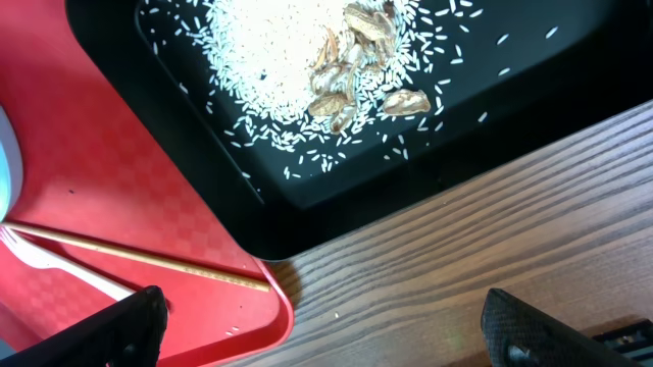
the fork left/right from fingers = Left: 25 cm.
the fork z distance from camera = 29 cm.
